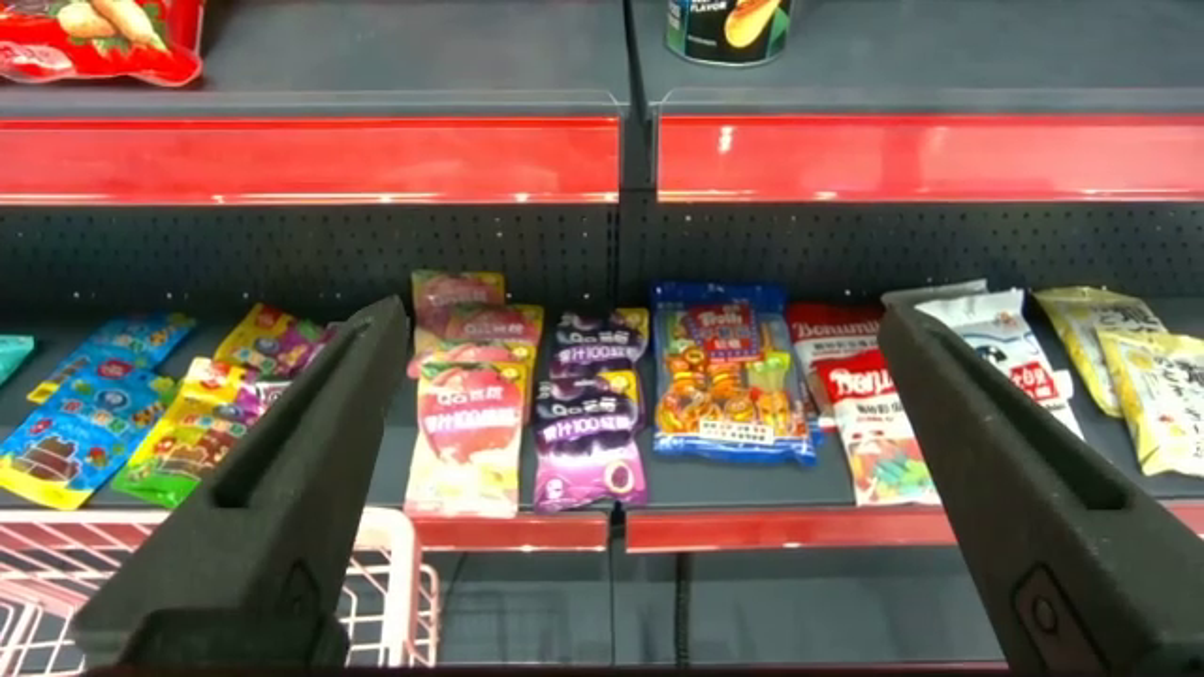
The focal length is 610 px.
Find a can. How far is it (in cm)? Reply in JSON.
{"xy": [725, 31], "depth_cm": 30.7}
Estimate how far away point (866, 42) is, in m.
0.32
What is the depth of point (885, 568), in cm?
97.2
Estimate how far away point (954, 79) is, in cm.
28.9
